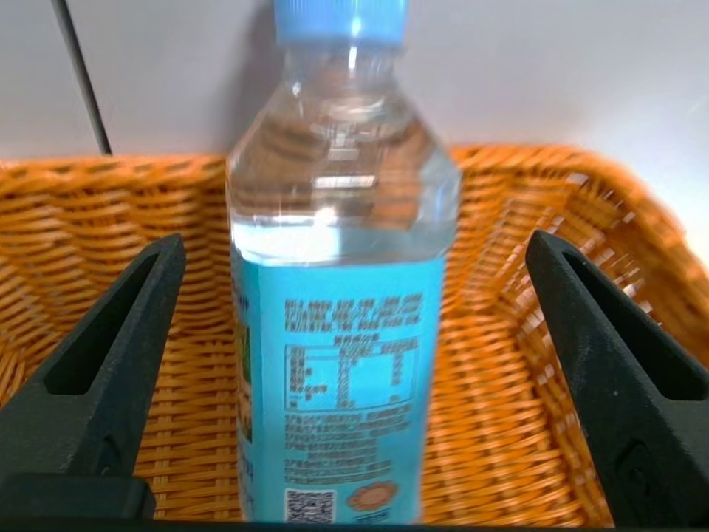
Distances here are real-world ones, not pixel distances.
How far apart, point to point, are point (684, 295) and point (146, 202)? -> 20 centimeters
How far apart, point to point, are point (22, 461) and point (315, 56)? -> 10 centimeters
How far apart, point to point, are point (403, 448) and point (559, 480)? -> 11 centimeters
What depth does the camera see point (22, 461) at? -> 6 centimeters
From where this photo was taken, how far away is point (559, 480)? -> 21 centimeters
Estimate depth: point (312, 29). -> 12 centimeters
